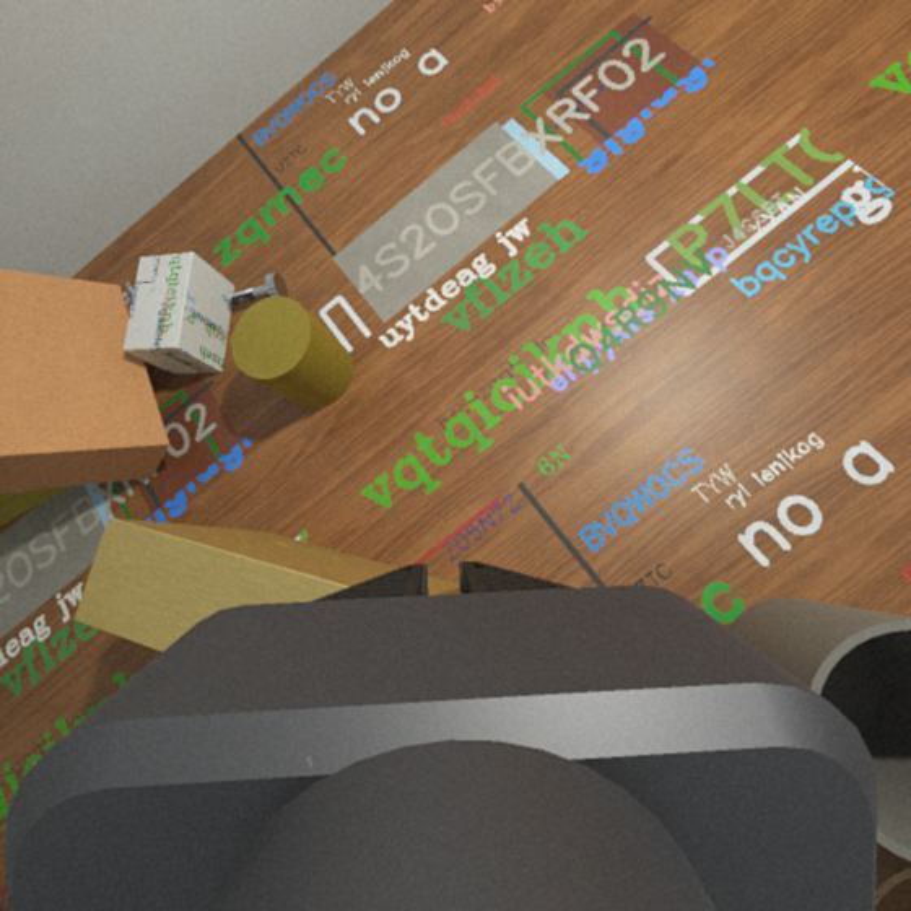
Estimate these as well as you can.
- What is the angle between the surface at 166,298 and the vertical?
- 90°
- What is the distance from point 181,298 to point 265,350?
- 8.9 cm
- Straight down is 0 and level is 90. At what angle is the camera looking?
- 17°
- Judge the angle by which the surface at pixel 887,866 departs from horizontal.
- 89°
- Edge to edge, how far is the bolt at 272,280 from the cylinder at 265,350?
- 3.4 cm
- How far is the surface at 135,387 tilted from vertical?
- 33°
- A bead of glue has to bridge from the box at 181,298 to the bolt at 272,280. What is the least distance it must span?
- 0.6 cm
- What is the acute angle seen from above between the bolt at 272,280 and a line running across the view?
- 8°
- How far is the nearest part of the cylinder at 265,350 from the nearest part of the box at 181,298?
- 5.0 cm
